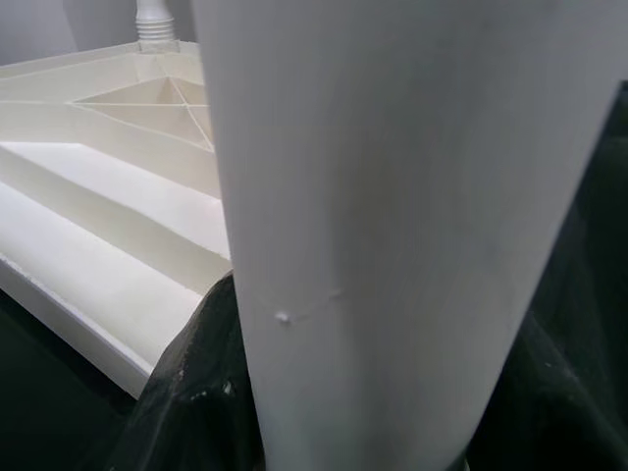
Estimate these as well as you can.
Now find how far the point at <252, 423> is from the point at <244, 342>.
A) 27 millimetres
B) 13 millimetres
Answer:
B) 13 millimetres
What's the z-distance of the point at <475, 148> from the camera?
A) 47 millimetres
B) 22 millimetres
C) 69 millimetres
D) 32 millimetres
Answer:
A) 47 millimetres
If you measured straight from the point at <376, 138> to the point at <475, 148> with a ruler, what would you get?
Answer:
12 millimetres
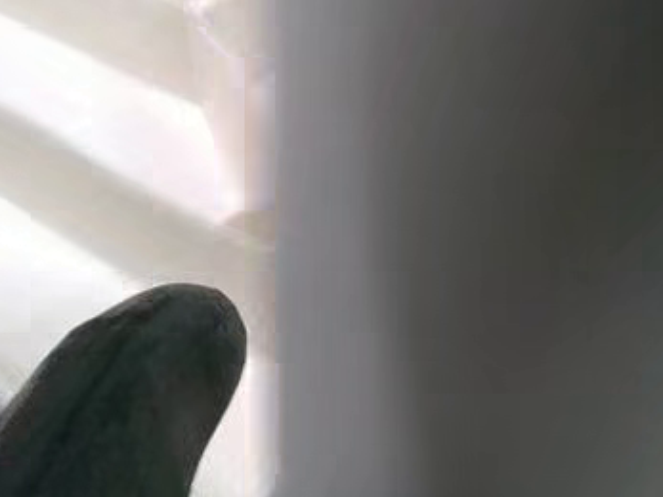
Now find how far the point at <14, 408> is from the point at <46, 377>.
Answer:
4 millimetres
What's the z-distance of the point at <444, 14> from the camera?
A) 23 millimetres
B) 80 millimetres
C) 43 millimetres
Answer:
B) 80 millimetres
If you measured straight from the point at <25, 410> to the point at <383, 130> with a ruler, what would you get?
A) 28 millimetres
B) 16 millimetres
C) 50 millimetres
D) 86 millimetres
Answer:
C) 50 millimetres
